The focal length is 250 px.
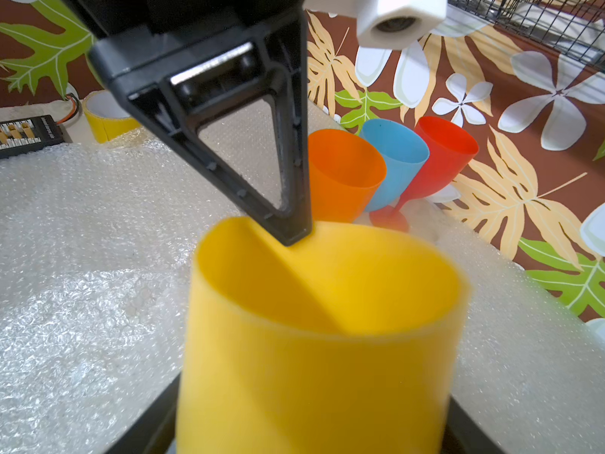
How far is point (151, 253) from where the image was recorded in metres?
0.317

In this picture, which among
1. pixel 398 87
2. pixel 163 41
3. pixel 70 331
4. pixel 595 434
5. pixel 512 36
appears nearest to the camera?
pixel 163 41

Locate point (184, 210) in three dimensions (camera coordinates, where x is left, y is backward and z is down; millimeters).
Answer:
(171, -368, -23)

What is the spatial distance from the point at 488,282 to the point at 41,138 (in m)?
0.723

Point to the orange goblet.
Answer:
[343, 177]

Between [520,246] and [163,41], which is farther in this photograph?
[520,246]

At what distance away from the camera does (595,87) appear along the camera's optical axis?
1.133 feet

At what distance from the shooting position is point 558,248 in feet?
1.420

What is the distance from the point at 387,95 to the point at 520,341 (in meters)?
0.481

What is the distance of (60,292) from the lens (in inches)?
10.42

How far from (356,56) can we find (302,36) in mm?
596

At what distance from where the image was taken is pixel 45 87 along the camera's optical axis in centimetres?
46.6

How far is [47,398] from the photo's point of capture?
21.6 centimetres

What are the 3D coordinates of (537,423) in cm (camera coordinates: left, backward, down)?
(-27.8, -30.5, 21.7)

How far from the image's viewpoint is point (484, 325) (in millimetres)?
373

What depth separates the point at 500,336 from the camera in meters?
0.369

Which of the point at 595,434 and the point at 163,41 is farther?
the point at 595,434

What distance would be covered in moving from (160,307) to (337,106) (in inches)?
23.40
